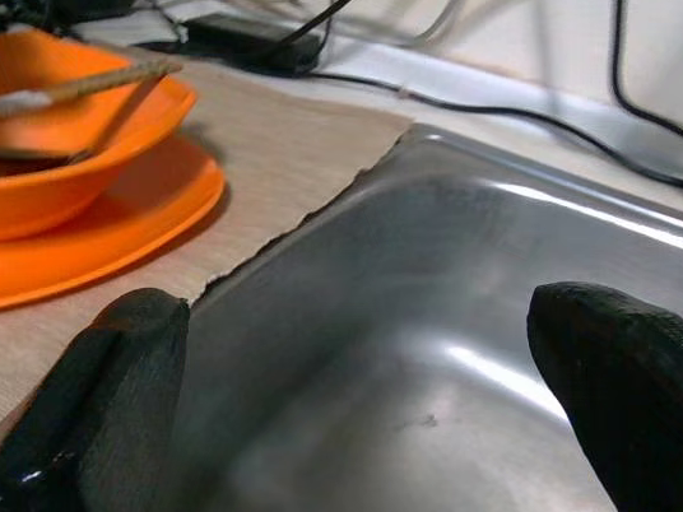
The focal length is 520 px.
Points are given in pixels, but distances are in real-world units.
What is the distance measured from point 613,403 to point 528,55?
43.4 centimetres

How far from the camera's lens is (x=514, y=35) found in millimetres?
445

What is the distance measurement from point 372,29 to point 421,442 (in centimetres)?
38.9

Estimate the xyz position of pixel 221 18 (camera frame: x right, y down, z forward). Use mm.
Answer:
(-133, -262, 559)

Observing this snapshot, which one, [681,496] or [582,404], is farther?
[582,404]

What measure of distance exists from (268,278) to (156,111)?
11.9cm

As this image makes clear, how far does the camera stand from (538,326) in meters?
0.102

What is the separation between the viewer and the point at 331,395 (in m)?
0.396

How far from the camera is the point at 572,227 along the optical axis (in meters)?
0.370

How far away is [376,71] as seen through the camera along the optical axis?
51.4cm

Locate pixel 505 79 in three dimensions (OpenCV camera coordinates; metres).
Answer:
(0.146, -0.159, 0.465)

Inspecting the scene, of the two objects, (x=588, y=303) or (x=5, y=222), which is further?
(x=5, y=222)

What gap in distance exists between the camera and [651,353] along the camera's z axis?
0.231ft

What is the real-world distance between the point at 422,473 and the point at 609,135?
0.307 metres

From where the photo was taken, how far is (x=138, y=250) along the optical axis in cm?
23.2

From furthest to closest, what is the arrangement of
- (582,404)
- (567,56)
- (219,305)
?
(567,56), (219,305), (582,404)

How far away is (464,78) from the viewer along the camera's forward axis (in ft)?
1.575

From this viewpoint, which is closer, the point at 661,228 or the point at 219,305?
the point at 219,305

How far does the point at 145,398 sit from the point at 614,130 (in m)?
0.448

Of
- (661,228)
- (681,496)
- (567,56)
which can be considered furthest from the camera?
(567,56)

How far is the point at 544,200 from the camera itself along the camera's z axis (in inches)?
14.68

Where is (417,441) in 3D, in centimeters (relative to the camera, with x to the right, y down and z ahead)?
(5.8, 14.3, 39.4)

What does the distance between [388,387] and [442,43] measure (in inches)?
12.53
